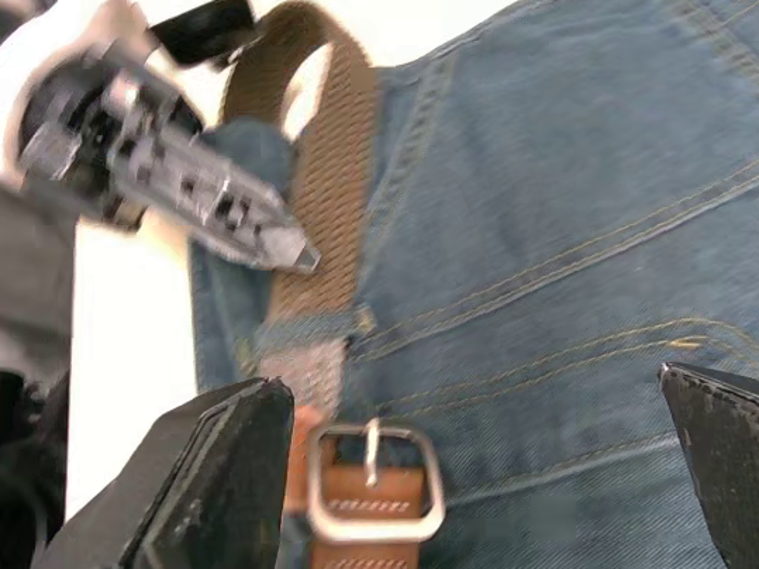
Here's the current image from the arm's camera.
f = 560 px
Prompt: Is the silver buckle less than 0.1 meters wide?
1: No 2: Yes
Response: 2

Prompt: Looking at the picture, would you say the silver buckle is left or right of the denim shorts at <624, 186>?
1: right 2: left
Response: 2

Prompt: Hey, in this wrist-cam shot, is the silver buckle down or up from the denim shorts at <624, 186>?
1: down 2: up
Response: 1

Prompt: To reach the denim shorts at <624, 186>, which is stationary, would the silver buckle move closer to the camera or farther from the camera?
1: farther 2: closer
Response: 1

